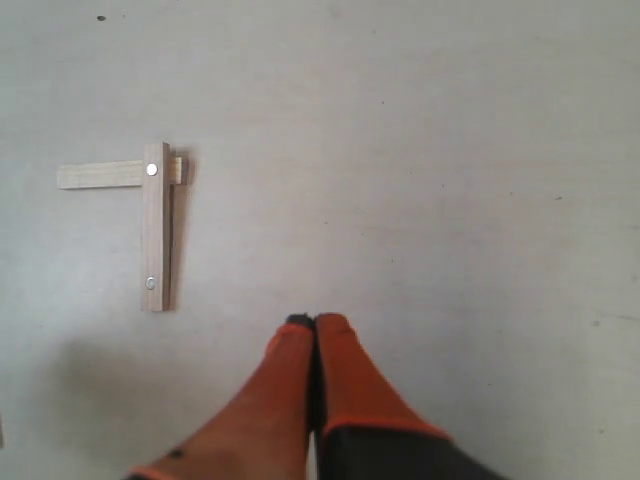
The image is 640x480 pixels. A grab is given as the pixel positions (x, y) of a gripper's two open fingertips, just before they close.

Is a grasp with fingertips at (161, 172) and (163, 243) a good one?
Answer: No

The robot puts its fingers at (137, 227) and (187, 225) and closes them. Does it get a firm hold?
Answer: Yes

